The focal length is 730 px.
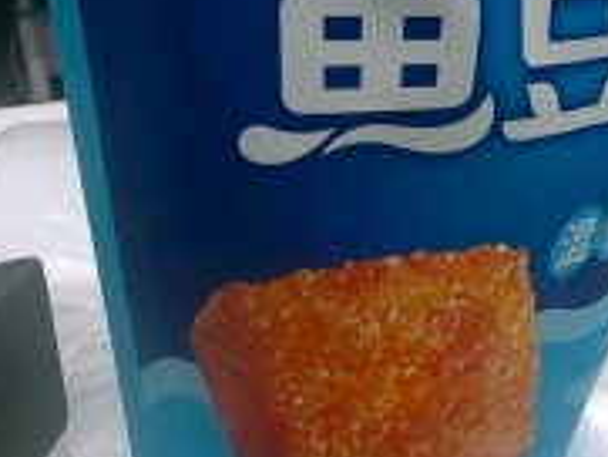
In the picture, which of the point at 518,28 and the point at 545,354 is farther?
the point at 545,354

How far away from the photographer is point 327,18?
11.3 centimetres

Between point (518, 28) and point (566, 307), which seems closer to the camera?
point (518, 28)

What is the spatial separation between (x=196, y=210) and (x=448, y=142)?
0.045m

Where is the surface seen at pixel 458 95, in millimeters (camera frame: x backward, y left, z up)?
(-125, -27, 22)

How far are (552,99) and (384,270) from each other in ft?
0.145

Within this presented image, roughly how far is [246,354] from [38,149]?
12.7 centimetres

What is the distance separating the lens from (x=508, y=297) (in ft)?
0.496

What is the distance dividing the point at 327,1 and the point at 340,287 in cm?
5.1

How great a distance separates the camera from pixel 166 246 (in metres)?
0.128

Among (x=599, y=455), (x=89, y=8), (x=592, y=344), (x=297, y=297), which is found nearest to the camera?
(x=89, y=8)

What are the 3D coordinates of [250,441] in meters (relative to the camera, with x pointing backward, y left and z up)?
(-0.151, 0.011, -0.045)

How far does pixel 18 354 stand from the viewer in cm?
7.9

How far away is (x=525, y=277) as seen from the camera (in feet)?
0.495

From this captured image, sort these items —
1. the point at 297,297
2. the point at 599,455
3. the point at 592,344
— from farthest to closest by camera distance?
the point at 599,455 > the point at 592,344 > the point at 297,297

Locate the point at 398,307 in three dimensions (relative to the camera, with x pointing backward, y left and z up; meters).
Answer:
(-0.140, -0.019, -0.015)

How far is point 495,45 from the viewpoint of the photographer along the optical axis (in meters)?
0.123

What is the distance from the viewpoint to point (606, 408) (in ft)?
0.810

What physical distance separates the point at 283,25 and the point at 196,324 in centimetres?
5.6

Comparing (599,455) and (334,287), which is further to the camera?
(599,455)

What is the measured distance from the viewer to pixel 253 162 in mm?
121

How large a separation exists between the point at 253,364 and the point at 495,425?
0.064 metres

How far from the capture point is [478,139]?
13.1 cm
